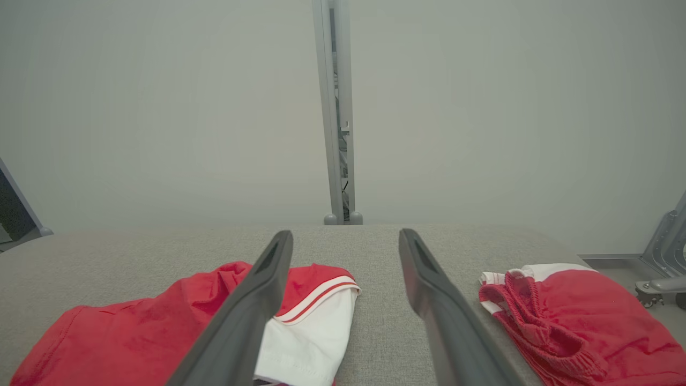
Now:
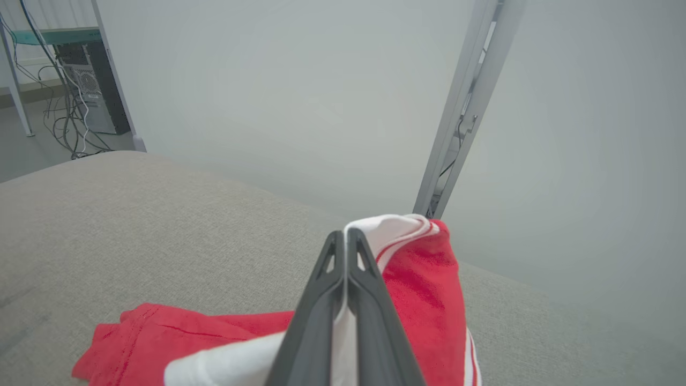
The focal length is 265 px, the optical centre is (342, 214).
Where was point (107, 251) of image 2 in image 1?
[66, 302]
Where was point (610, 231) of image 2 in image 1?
[467, 175]
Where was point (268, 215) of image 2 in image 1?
[204, 239]
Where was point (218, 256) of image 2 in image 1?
[170, 275]
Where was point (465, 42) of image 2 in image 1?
[320, 73]
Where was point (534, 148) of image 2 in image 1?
[394, 134]
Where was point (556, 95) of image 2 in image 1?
[393, 94]
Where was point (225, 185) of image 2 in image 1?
[158, 231]
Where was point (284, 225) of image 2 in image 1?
[221, 241]
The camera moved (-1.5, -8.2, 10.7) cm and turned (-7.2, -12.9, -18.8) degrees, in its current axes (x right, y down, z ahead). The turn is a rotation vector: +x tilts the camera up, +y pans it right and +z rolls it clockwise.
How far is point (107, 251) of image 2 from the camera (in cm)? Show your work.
Same point in image 1: (66, 302)
Lens distortion: too large to triangulate
Depth by eye ≈ 30.2 cm
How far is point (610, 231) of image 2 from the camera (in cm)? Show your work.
Same point in image 1: (467, 175)
Lens distortion: too large to triangulate
Depth by eye ≈ 50.8 cm
